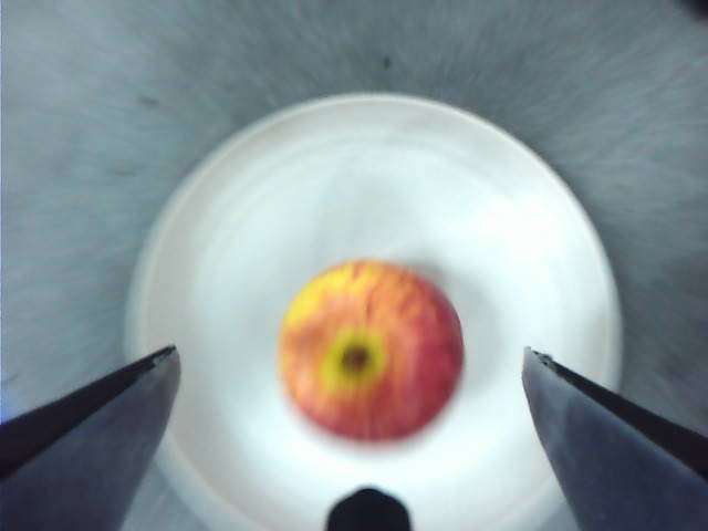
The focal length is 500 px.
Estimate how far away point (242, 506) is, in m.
0.22
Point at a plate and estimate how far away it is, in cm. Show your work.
Position in the image: (476, 199)
Edges: (374, 94), (374, 486)
Size in pixels = 486 − 94 = 392 px
Real size ≈ 17.9 cm
Depth = focal length × real size ÷ size in pixels = 500 × 17.9 ÷ 392 = 22.8 cm
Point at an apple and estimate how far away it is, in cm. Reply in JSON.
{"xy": [371, 349], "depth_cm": 16.6}
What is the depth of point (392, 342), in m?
0.16
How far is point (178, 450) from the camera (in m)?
0.09
